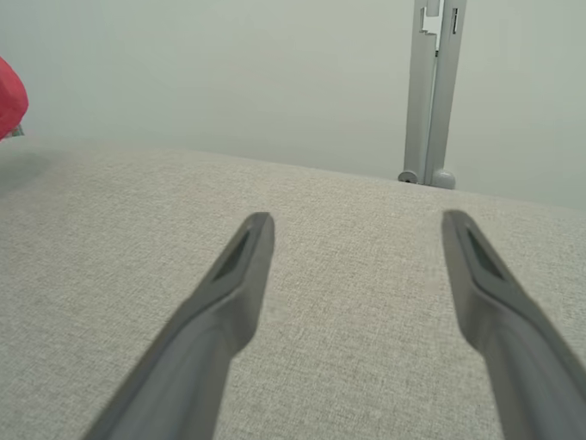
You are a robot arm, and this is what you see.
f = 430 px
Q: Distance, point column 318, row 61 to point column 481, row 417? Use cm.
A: approximately 61.8 cm
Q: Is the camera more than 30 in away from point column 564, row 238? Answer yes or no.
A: no
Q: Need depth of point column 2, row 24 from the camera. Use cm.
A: approximately 96.7 cm
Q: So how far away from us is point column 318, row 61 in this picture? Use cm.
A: approximately 70.0 cm
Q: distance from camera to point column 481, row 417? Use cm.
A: approximately 20.1 cm
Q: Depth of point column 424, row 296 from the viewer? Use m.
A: approximately 0.269 m
